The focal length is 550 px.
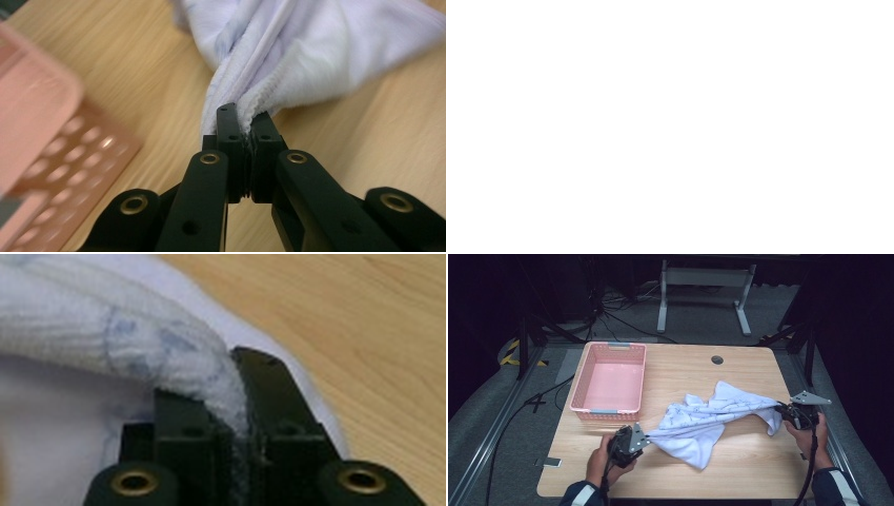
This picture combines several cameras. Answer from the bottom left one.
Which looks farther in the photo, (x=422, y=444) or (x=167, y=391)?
(x=422, y=444)

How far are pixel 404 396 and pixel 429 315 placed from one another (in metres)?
0.048

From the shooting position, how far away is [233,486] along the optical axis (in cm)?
8.9

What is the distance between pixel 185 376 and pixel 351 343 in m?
0.144

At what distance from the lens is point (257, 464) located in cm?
8.0

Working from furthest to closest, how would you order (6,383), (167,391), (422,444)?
(422,444), (6,383), (167,391)

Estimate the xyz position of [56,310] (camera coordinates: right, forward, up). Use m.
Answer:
(-0.030, 0.096, 0.013)

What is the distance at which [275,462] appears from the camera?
77mm

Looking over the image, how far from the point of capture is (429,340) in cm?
23.5

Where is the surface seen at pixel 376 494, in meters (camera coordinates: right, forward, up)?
(0.019, 0.070, -0.014)

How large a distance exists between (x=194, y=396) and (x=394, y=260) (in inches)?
7.67

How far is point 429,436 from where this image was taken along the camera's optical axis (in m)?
0.209

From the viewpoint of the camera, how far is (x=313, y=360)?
21.6 centimetres

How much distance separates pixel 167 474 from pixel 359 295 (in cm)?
18.8

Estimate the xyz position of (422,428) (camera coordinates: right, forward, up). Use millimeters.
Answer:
(72, 210, -18)

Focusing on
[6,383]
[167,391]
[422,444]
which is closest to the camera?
[167,391]

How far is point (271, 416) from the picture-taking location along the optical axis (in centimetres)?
8.3

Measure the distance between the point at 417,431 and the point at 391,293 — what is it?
2.68 inches

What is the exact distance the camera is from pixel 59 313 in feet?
0.315

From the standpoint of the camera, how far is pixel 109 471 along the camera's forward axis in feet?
0.237

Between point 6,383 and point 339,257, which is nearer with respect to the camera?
point 6,383
